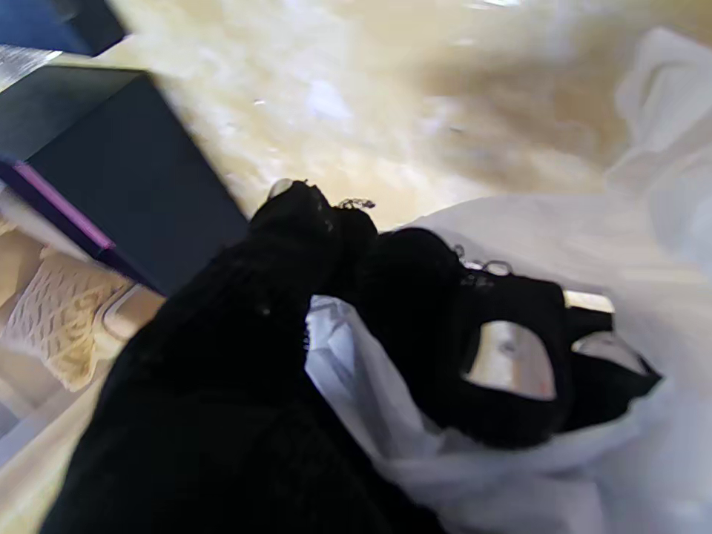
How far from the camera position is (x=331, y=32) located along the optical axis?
0.14 m

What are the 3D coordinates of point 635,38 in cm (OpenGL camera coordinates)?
(6.5, 5.3, -9.4)

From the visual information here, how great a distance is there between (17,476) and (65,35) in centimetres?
52.0

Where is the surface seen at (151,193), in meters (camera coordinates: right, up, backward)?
(-0.117, 0.042, -0.234)

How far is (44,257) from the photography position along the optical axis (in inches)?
28.26

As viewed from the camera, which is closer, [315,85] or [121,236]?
[315,85]

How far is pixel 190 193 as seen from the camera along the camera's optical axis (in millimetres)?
253

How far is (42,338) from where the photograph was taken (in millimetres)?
588

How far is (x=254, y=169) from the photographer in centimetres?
23.3

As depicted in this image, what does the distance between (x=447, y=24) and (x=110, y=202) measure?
0.625 ft

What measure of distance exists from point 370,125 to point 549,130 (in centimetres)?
6.6

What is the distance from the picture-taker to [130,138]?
0.710 ft

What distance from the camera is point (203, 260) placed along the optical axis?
27.7cm

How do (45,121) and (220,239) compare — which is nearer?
(45,121)

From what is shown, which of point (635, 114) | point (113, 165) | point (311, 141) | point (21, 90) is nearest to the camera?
point (635, 114)

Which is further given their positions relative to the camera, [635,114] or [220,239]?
[220,239]

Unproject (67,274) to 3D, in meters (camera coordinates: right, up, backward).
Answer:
(-0.481, -0.013, -0.676)

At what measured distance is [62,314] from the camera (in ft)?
2.02

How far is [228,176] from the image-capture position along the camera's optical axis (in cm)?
25.7

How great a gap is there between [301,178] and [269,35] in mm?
74

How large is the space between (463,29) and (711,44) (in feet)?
0.19

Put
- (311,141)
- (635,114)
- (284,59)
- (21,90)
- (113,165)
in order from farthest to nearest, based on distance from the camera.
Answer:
(21,90)
(113,165)
(311,141)
(284,59)
(635,114)

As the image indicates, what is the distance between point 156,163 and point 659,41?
0.754 feet
